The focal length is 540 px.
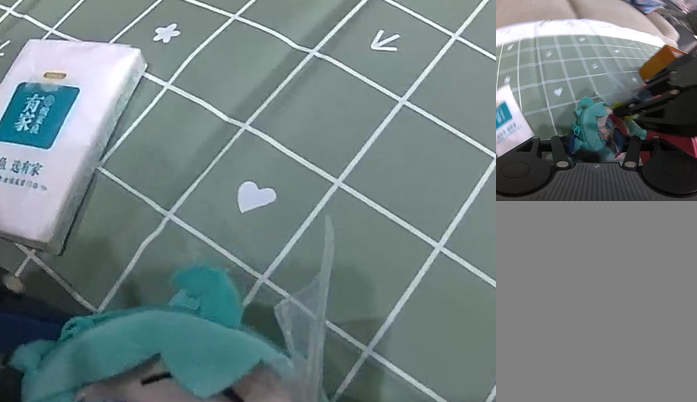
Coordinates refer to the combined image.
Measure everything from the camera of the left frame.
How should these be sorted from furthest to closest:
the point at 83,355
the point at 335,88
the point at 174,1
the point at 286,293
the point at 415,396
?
1. the point at 174,1
2. the point at 335,88
3. the point at 286,293
4. the point at 415,396
5. the point at 83,355

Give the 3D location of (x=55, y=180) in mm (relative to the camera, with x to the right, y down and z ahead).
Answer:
(-79, -11, 215)

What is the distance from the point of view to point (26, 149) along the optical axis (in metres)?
0.22

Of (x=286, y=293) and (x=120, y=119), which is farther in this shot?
(x=120, y=119)

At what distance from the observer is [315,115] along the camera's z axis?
22.5 centimetres

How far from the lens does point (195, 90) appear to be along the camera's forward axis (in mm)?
241

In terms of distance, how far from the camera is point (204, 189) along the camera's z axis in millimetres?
219

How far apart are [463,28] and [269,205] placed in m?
0.13

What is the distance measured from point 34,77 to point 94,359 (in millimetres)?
153

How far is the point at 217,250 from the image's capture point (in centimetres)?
20.7

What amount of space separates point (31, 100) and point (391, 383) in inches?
7.68

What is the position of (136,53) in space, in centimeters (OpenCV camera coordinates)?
(-5.1, -6.9, 23.8)

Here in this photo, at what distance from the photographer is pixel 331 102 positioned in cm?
22.7

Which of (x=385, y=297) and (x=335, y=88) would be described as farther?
(x=335, y=88)

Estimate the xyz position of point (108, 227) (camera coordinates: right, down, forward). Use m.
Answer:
(-0.058, 0.009, 0.220)

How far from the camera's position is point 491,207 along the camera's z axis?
196mm

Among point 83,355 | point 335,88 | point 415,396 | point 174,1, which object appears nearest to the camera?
point 83,355

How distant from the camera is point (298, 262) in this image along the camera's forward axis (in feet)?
0.66

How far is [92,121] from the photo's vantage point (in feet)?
0.73

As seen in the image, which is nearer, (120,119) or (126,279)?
(126,279)

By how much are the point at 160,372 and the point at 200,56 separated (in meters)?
0.16

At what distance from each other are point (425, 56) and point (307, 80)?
0.05 metres

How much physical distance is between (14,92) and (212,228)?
120 millimetres
